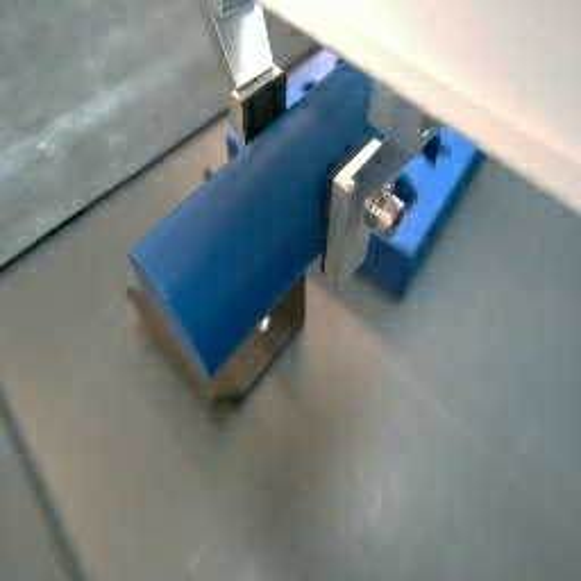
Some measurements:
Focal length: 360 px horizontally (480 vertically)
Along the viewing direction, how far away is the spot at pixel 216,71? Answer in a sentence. In this image, the depth of the spot at pixel 216,71 is roughly 50.3 cm.
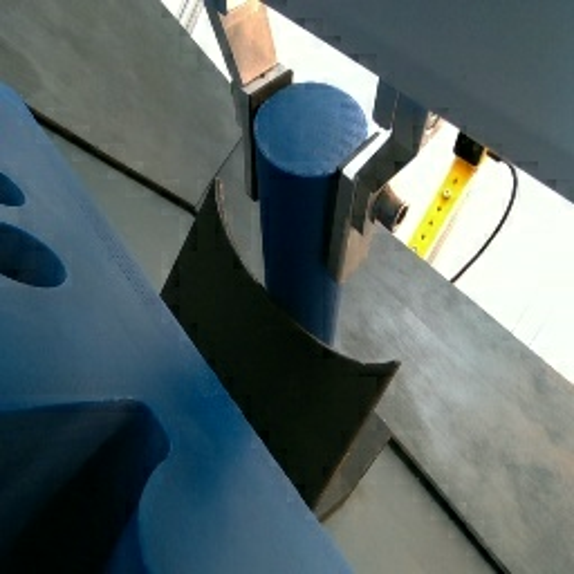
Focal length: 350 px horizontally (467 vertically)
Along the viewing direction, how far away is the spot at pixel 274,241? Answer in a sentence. In this image, the depth of the spot at pixel 274,241 is roughly 13.2 cm.
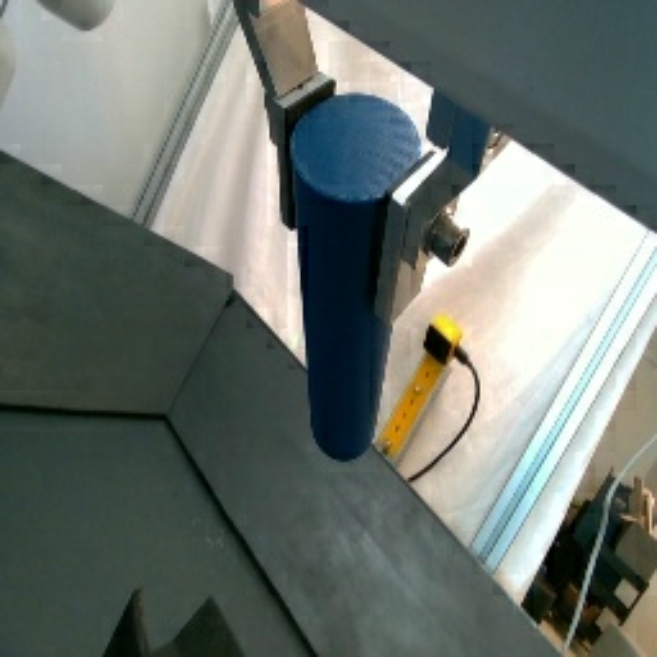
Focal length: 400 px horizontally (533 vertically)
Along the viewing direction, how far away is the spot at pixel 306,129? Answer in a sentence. In this image, the depth of the spot at pixel 306,129 is roughly 12.7 cm.
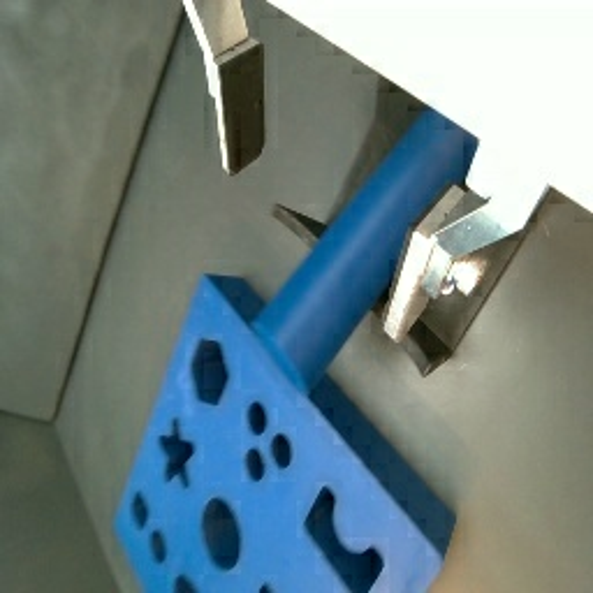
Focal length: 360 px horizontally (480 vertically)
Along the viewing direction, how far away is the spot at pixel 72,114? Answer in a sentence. In this image, the depth of the spot at pixel 72,114 is roughly 40.2 cm.
